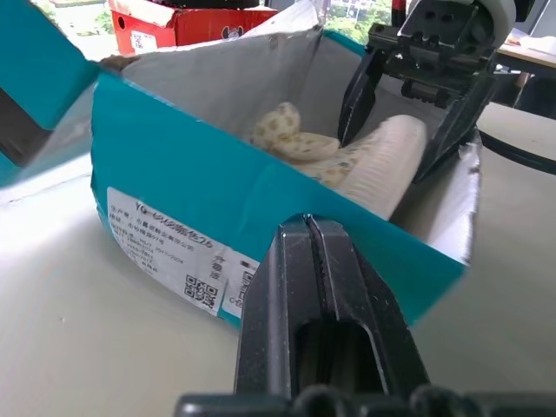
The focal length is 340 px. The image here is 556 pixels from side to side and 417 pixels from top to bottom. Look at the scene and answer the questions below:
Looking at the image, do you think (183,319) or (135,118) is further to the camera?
(183,319)

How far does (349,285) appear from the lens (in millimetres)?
64

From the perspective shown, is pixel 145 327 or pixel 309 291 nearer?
pixel 309 291

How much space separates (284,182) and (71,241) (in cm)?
15.2

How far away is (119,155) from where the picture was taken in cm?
11.9

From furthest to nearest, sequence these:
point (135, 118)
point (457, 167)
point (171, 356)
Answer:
point (457, 167), point (171, 356), point (135, 118)

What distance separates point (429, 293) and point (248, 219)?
0.199ft

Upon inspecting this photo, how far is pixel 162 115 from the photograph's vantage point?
10.5 cm

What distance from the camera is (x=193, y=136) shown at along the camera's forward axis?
0.10 m

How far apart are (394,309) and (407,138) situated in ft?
0.42

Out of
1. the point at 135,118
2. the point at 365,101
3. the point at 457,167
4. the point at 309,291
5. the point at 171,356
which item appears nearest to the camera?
the point at 309,291

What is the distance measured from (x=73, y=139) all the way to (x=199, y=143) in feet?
0.21

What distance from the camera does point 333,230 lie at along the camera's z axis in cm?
8.0

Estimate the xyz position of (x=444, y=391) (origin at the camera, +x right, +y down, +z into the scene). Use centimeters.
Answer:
(2.4, 2.6, 4.8)

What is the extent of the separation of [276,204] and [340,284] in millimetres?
45

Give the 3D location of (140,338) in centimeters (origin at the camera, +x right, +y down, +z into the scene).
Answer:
(-6.0, 5.6, 15.0)

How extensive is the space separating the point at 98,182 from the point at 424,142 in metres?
0.15

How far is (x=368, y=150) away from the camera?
6.73 inches

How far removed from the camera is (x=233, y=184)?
4.20 inches

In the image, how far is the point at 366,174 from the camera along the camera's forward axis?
0.15 metres

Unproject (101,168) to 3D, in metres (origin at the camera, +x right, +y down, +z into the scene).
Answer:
(-0.066, -0.016, 0.127)

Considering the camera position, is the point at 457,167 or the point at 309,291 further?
the point at 457,167

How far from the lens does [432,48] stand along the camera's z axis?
0.623ft
